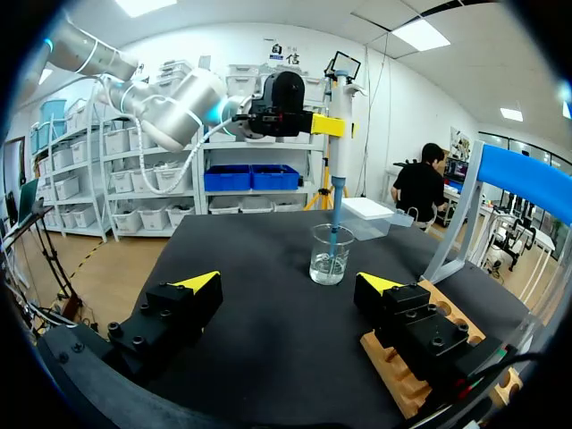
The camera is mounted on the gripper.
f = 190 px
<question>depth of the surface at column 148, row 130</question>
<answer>Roughly 0.8 feet from the viewpoint.</answer>
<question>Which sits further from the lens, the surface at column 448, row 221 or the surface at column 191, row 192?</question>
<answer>The surface at column 448, row 221 is further away.</answer>
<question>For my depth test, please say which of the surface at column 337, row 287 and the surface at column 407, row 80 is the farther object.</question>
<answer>My answer is the surface at column 407, row 80.</answer>
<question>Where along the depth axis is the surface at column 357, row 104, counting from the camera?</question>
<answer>It's about 6.9 feet away.</answer>
